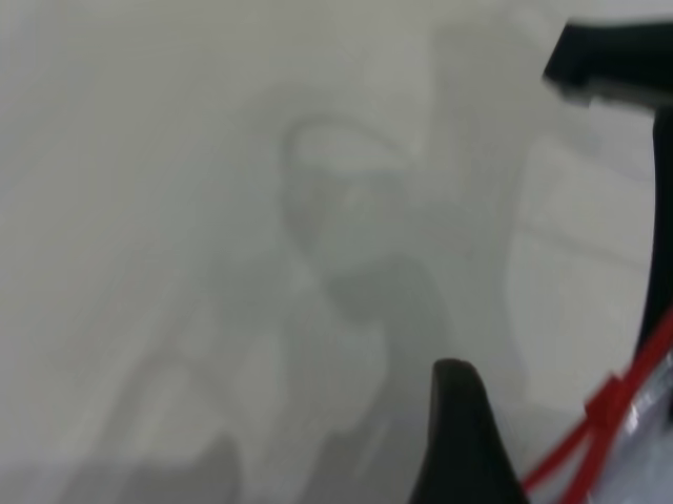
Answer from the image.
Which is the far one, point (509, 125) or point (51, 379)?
point (509, 125)
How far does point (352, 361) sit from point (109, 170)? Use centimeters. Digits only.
13.8
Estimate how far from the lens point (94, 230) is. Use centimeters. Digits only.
27.7
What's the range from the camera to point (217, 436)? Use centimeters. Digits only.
26.3
